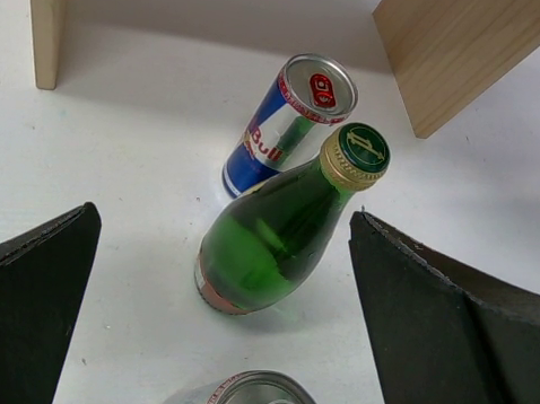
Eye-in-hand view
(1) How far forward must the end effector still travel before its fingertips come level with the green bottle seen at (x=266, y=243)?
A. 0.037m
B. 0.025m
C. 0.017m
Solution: A. 0.037m
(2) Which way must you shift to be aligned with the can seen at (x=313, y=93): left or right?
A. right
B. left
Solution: A. right
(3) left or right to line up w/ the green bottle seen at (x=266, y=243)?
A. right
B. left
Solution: A. right
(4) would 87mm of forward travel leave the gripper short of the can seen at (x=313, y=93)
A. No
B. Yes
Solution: B. Yes
